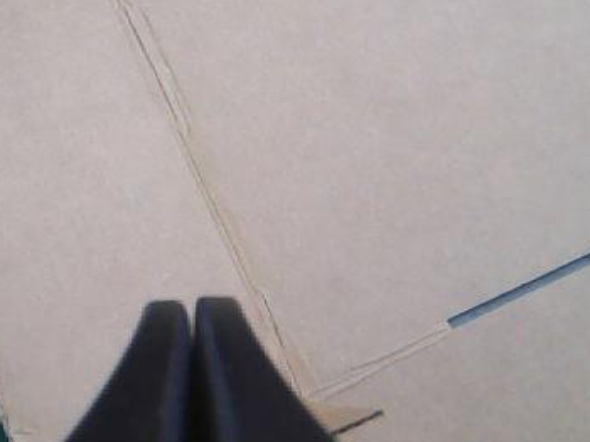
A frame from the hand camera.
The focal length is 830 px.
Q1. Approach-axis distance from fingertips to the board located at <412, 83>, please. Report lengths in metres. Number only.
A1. 0.221

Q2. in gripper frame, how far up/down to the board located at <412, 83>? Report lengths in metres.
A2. down 0.025

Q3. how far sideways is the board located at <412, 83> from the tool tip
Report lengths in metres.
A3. right 0.091

